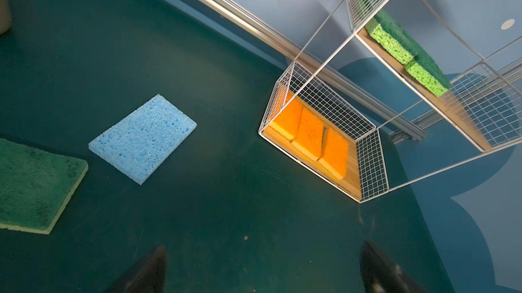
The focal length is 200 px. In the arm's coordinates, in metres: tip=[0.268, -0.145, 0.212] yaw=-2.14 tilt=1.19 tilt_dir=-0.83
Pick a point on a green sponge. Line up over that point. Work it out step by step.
Green sponge: pixel (23, 180)
Where the gripper would land: (168, 269)
Gap right in the picture: about -0.152 m
Gap up in the picture: about 0.061 m
Picture right, in the arm's axes = (cos(yaw), sin(yaw)) = (cos(-2.14), sin(-2.14)) = (-0.539, -0.842)
Picture up, in the arm's axes = (-sin(yaw), cos(yaw)) = (0.842, -0.539)
Move = gap right * picture right + gap up * picture up = -0.152 * (-0.539, -0.842) + 0.061 * (0.842, -0.539) = (0.133, 0.095) m
Target = tip + move = (0.268, -0.145) + (0.133, 0.095) = (0.401, -0.050) m
Length of the move = sqrt(0.133^2 + 0.095^2) = 0.163 m
Lined up before moving (within 0.02 m)? 0.163 >= 0.02, so no
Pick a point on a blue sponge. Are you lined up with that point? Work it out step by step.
Blue sponge: pixel (142, 137)
Where the gripper would land: (168, 269)
Gap right in the picture: about -0.072 m
Gap up in the picture: about 0.135 m
Picture right, in the arm's axes = (cos(yaw), sin(yaw)) = (cos(-2.14), sin(-2.14)) = (-0.539, -0.842)
Picture up, in the arm's axes = (-sin(yaw), cos(yaw)) = (0.842, -0.539)
Move = gap right * picture right + gap up * picture up = -0.072 * (-0.539, -0.842) + 0.135 * (0.842, -0.539) = (0.152, -0.012) m
Target = tip + move = (0.268, -0.145) + (0.152, -0.012) = (0.420, -0.157) m
Length of the move = sqrt(0.152^2 + (-0.012)^2) = 0.152 m
Lined up (within 0.02 m)? 0.152 >= 0.02, so no
